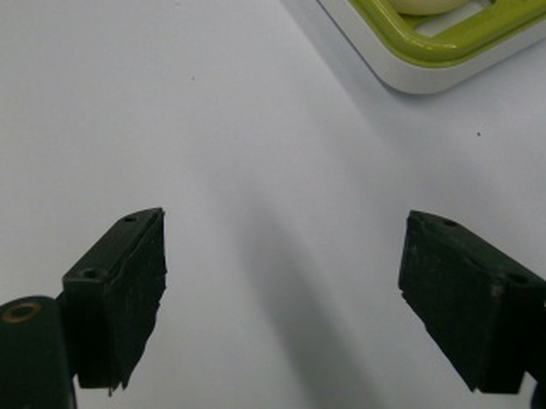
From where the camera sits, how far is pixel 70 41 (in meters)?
0.199

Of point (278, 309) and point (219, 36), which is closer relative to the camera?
point (278, 309)

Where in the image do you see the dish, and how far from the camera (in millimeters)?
(453, 43), 144 millimeters

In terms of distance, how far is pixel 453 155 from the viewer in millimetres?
165

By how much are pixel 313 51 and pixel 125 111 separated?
0.099 meters

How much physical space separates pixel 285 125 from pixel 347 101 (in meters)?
0.031

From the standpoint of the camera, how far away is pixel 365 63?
181mm

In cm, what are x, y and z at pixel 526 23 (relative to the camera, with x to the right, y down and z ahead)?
(9.9, -7.1, 15.2)

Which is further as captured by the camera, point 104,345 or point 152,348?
point 152,348

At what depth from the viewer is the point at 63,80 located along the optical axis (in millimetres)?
192

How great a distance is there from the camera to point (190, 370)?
0.488 ft

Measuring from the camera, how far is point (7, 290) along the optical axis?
0.533 feet

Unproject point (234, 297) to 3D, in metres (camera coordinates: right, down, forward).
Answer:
(-0.016, 0.039, 0.155)

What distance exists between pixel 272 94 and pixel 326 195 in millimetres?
57

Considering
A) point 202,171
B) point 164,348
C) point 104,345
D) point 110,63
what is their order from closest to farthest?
point 104,345 < point 164,348 < point 202,171 < point 110,63

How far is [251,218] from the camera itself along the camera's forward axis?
164mm

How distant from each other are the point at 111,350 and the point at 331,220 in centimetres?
11.2

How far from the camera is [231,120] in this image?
0.178m
